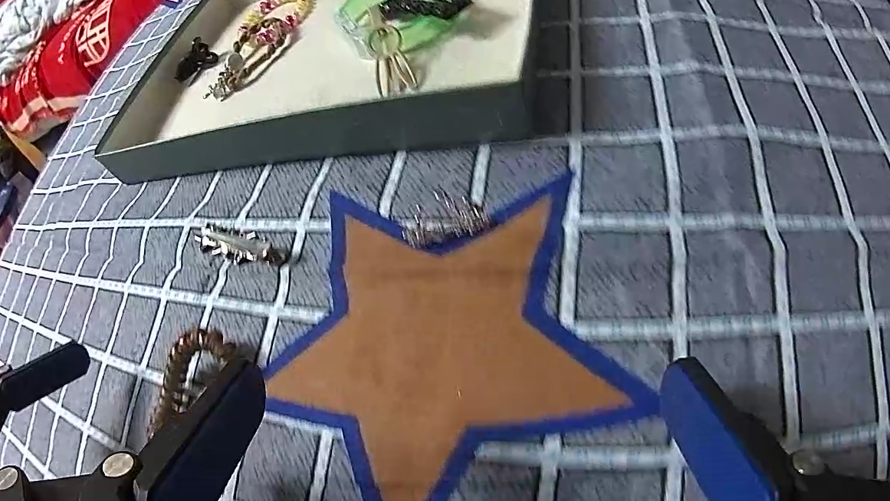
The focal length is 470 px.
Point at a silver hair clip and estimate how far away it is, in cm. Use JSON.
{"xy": [463, 219], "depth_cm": 18.5}
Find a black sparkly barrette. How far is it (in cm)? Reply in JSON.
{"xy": [425, 1], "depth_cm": 24.6}
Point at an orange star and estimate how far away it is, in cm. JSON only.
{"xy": [441, 351], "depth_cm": 16.0}
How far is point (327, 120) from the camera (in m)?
0.198
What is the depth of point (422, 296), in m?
0.173
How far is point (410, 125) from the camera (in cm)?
19.8
